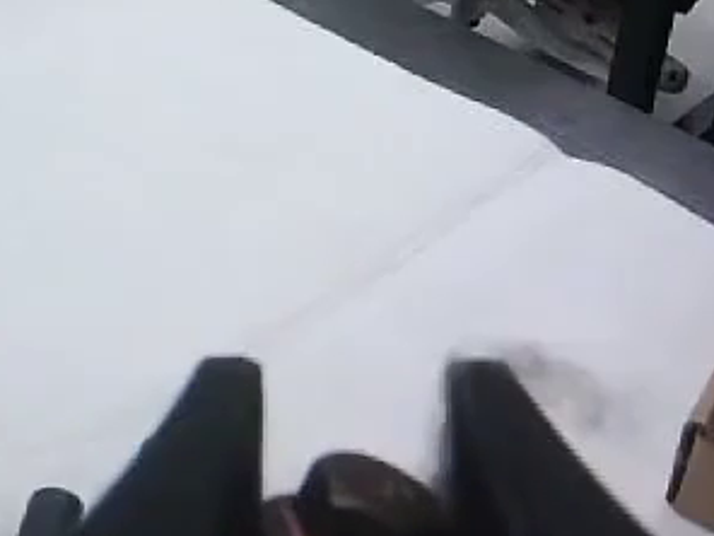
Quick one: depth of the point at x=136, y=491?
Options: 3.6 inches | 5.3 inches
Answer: 3.6 inches
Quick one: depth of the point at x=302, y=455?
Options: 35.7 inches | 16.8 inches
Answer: 16.8 inches
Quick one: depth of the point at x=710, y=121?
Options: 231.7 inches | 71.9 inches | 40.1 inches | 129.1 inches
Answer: 71.9 inches
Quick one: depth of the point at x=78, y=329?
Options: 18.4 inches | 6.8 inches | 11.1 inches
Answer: 18.4 inches
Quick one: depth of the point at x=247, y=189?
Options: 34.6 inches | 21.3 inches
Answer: 21.3 inches
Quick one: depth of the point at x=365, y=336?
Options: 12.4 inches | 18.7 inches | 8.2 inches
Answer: 18.7 inches
